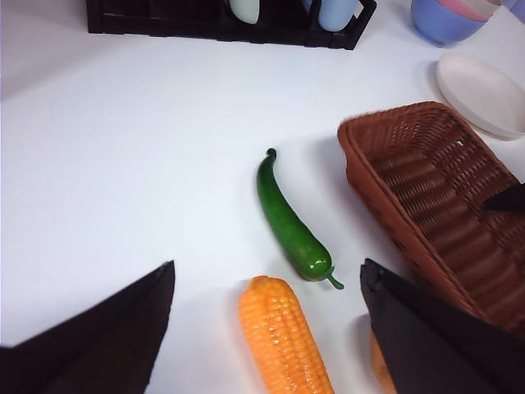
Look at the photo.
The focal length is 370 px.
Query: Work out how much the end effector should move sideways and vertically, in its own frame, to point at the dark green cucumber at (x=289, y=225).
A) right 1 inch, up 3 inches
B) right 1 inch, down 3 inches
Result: B) right 1 inch, down 3 inches
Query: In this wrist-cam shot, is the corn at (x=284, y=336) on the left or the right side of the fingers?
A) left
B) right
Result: B) right
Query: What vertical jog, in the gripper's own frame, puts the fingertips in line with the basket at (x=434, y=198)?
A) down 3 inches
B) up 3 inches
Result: A) down 3 inches
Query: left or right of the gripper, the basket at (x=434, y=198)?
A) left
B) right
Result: B) right
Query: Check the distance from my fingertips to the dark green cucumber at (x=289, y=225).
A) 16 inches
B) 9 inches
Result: B) 9 inches
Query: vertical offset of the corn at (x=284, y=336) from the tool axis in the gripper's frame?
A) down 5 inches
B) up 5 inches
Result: A) down 5 inches
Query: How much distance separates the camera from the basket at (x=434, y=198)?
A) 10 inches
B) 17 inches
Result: B) 17 inches
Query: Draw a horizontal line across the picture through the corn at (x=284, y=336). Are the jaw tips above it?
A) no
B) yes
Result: B) yes
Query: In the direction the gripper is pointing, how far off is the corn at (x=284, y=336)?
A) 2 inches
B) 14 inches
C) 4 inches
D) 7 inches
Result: C) 4 inches
